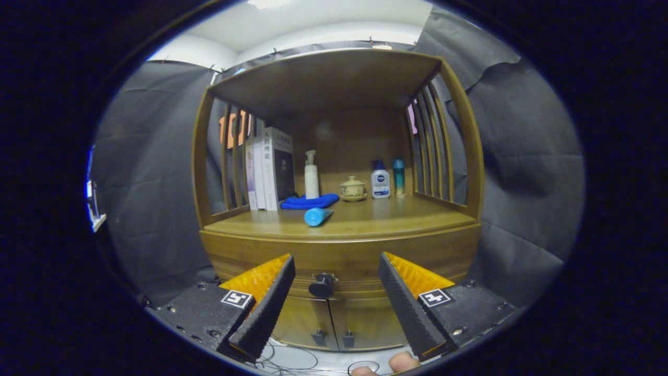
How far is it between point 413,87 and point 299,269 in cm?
58.2

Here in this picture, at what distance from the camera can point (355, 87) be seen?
0.387m

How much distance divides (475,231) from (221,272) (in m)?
0.515

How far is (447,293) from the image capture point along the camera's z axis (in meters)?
0.062

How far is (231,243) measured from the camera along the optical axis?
0.247m

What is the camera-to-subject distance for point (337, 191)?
0.664 meters

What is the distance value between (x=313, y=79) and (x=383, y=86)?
197 mm

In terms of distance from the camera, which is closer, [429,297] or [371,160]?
[429,297]

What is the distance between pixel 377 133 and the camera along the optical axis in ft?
2.053

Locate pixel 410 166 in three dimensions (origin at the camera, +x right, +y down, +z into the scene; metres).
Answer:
(0.278, -0.106, 0.601)

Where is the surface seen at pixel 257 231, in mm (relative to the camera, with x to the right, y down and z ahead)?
(-142, 82, 259)

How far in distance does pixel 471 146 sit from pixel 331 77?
367mm

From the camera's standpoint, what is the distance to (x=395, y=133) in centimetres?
61.6

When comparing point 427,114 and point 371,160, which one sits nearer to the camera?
point 427,114

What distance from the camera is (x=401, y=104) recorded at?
49.0 cm

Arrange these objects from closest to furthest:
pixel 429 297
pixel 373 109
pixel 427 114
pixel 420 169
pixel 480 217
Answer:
pixel 429 297 < pixel 480 217 < pixel 427 114 < pixel 420 169 < pixel 373 109

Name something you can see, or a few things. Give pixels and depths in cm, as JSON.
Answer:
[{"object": "saucer", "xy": [354, 199], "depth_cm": 55.9}, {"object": "slim teal bottle", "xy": [398, 177], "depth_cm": 60.7}, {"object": "white pump bottle", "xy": [311, 175], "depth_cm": 57.4}, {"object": "shut wooden drawer", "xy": [344, 277], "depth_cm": 23.3}, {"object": "wooden countertop", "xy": [396, 219], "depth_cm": 29.6}, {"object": "crumpled deep-blue cloth", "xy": [309, 201], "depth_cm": 53.4}]

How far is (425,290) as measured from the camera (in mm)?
80
